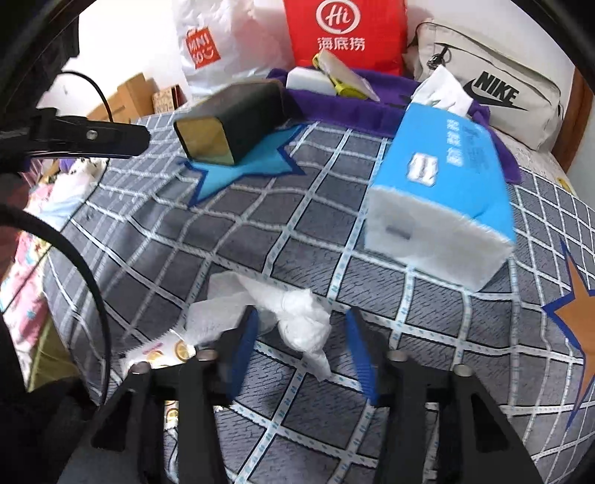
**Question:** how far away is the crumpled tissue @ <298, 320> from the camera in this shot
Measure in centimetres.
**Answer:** It's about 11.2 cm away.

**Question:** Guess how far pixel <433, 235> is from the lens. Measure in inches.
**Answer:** I'd say 4.2 in.

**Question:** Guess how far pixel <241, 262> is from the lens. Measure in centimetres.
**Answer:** That's 15.0 cm.

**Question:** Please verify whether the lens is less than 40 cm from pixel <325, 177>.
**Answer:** Yes.

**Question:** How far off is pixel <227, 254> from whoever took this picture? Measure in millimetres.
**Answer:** About 155 mm.

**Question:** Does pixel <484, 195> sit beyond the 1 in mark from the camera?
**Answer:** Yes.

